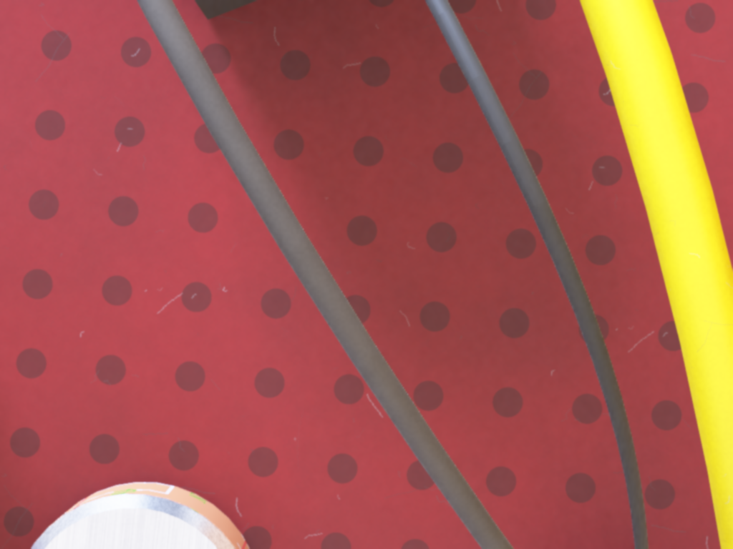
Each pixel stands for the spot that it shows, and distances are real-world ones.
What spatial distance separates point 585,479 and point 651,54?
0.303m

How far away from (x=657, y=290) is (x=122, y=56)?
0.214 m

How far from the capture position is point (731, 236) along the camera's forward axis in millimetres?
539

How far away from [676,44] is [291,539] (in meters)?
0.230

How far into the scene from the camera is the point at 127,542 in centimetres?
50.6

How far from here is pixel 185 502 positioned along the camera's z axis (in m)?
0.514

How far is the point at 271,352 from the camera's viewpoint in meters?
0.540

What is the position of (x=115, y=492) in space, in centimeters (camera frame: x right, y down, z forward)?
(-8.8, 7.7, 51.6)

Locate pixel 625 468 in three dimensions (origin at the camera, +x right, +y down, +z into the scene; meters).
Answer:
(0.059, 0.044, 0.334)

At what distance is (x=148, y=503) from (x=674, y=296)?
0.284m

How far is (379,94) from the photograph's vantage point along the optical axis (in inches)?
21.20

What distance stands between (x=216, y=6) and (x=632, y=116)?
11.11 inches

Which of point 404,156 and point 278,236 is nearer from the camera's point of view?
point 278,236

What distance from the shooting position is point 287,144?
0.539 m

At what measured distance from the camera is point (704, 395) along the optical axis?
0.268 m

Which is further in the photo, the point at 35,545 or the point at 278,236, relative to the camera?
the point at 35,545

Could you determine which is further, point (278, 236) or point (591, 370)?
point (591, 370)

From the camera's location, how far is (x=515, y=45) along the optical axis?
1.766 ft

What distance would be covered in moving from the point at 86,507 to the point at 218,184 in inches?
4.94

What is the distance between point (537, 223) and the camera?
26.7 centimetres

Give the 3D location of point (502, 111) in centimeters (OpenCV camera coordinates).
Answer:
(2.4, -2.9, 26.0)
